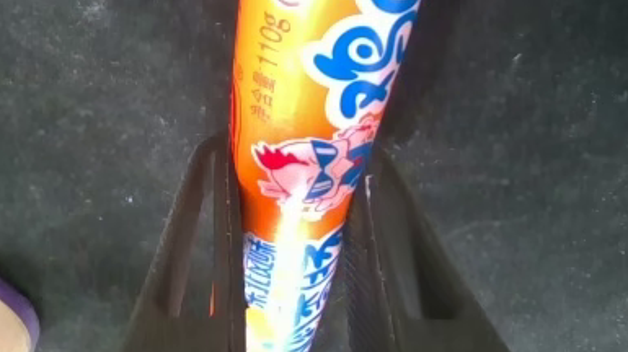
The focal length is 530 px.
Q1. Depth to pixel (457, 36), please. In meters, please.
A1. 0.101 meters

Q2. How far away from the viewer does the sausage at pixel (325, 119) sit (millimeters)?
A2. 89 millimeters

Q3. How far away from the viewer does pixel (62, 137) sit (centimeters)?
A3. 11.9 centimeters

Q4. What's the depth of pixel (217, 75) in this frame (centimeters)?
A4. 10.8 centimeters

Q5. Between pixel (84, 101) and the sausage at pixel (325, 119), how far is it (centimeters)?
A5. 5.8 centimeters

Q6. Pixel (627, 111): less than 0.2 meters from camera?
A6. yes

